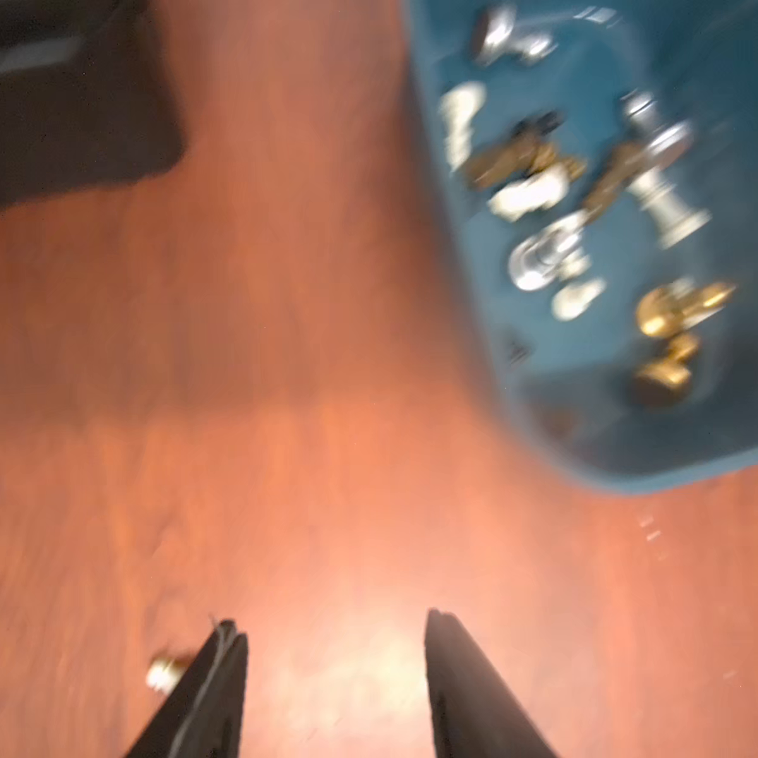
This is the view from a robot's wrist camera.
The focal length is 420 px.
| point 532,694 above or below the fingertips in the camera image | below |
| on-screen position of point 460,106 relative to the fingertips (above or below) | above |
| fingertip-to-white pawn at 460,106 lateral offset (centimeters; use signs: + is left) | -6 |
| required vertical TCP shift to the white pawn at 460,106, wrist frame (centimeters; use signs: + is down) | -11 |
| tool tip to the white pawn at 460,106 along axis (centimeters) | 21 |
